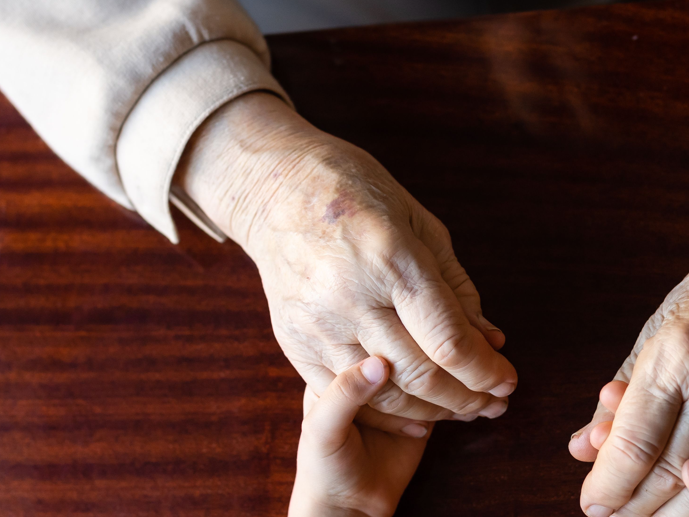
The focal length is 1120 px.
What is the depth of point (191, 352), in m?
0.55
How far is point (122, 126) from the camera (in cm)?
55.2
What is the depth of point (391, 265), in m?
0.48
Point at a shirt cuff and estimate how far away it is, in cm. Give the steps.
Location: (179, 124)
Edges: (135, 210), (231, 40)
Size in pixels = √((231 − 135)² + (210 − 40)²) = 195 px
Actual size ≈ 9.5 cm
Depth = focal length × actual size ÷ size in pixels = 1120 × 9.5 ÷ 195 = 54.6 cm
